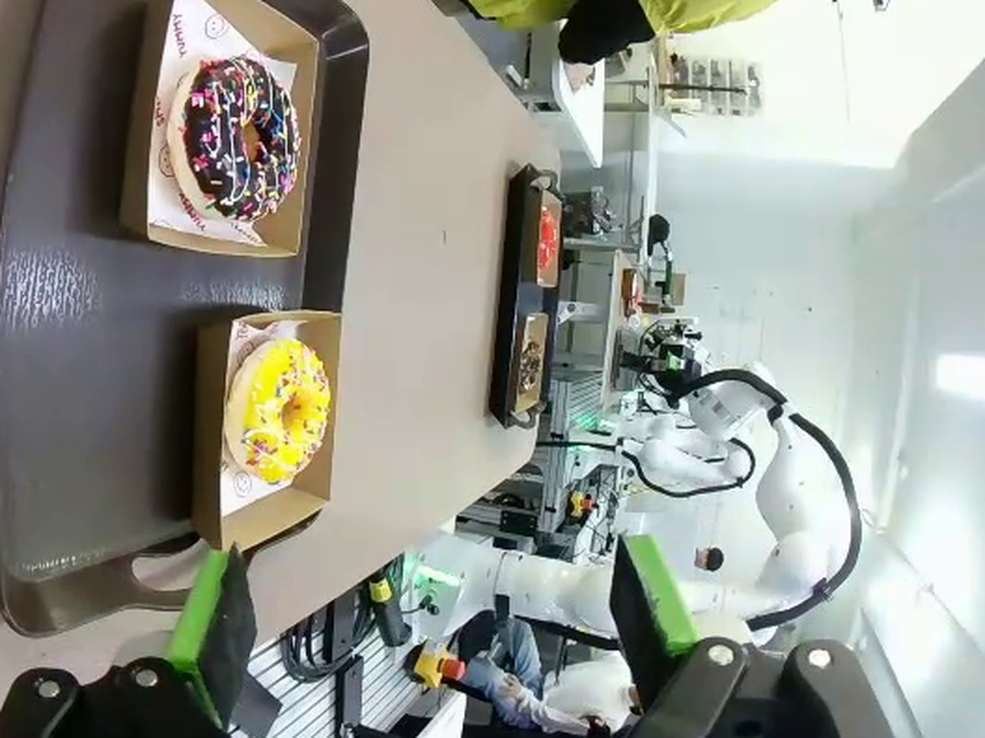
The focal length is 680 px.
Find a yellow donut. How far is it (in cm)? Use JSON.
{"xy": [277, 409], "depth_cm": 41.8}
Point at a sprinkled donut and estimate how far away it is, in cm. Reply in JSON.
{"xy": [234, 129], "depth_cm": 33.6}
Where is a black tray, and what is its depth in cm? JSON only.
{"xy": [97, 306], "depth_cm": 31.6}
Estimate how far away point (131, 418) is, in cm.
34.5
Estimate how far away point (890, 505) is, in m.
3.382
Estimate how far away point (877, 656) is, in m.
3.066
